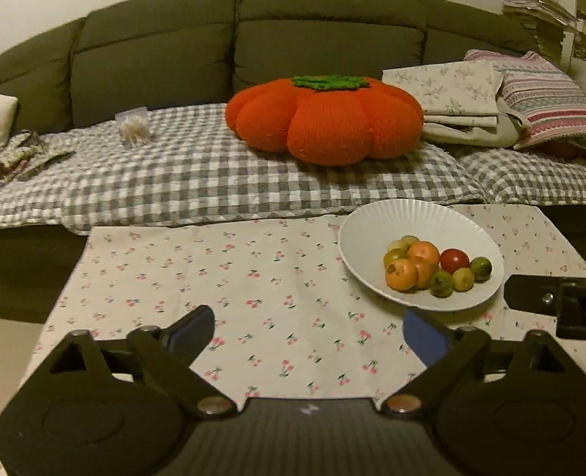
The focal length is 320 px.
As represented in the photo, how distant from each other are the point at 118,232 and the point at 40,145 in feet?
2.072

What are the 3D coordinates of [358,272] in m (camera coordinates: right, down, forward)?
(0.070, 0.037, 0.341)

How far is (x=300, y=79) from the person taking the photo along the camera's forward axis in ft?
1.758

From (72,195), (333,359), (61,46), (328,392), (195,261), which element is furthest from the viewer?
(61,46)

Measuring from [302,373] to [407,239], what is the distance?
0.218 m

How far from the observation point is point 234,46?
85.2cm

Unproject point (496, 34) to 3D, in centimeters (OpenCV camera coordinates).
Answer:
(71.9, -73.3, 80.9)

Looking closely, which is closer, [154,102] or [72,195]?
[72,195]

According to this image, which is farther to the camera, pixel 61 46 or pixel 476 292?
pixel 61 46

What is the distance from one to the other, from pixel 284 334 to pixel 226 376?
74mm

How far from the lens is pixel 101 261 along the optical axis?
41.2cm

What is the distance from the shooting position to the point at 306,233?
45.3 centimetres

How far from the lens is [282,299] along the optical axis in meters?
0.356

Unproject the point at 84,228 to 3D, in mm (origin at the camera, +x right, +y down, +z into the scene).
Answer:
(-348, -14, 457)

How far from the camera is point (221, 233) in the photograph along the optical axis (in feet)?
1.511

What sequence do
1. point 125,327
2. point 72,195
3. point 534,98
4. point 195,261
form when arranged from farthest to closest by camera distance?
point 534,98
point 72,195
point 195,261
point 125,327

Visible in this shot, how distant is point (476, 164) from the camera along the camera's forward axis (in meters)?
0.598

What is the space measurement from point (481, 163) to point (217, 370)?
0.629m

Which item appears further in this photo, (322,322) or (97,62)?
(97,62)

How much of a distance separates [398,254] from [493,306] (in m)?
0.138

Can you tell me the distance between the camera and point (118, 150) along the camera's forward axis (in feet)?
1.954

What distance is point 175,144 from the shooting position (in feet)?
1.861

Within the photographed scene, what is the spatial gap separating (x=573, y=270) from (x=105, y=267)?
0.694 m
